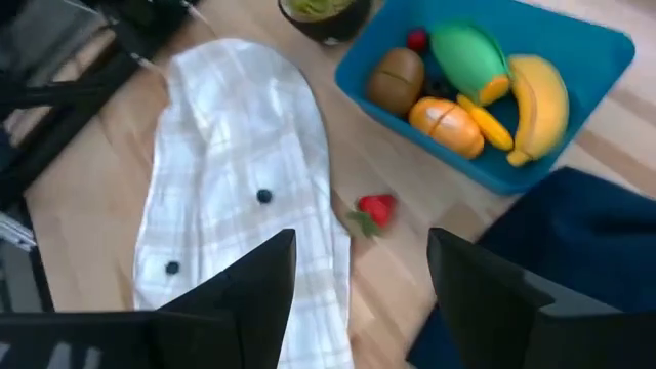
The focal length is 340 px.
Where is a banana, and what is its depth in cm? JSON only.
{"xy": [542, 97], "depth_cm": 25.7}
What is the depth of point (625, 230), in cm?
22.3
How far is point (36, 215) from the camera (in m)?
0.52
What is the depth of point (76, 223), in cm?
48.2
